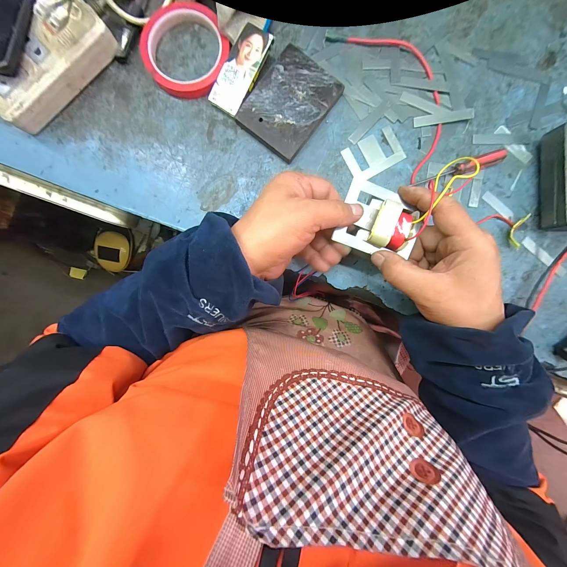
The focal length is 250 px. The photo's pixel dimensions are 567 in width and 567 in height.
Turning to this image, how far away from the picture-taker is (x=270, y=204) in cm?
20.7

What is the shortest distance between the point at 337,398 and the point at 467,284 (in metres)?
0.145

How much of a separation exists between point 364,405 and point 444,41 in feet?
1.348

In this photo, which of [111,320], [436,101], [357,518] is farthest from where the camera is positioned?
[436,101]

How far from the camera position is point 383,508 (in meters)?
0.135

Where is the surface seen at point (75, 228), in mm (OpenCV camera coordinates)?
(-827, -217, 979)

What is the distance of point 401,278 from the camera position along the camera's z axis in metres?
0.223

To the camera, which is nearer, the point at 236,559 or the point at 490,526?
the point at 236,559

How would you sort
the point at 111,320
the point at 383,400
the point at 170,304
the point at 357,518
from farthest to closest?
the point at 111,320, the point at 170,304, the point at 383,400, the point at 357,518

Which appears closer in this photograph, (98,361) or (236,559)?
(236,559)

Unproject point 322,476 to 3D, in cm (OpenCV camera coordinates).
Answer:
(2.2, 10.8, 13.7)

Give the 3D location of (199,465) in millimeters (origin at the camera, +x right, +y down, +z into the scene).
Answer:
(-46, 99, 133)

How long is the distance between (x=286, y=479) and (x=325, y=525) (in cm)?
2.6

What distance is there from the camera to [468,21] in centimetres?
29.0

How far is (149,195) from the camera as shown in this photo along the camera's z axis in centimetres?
29.6

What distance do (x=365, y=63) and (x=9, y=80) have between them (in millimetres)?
388

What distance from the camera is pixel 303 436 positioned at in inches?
6.18

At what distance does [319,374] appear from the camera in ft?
0.642

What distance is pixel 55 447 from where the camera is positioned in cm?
12.1

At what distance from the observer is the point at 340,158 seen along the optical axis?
0.294m

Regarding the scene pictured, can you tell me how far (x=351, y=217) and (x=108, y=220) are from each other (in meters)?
0.314

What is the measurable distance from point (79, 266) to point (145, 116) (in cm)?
113.7

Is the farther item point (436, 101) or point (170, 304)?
point (436, 101)
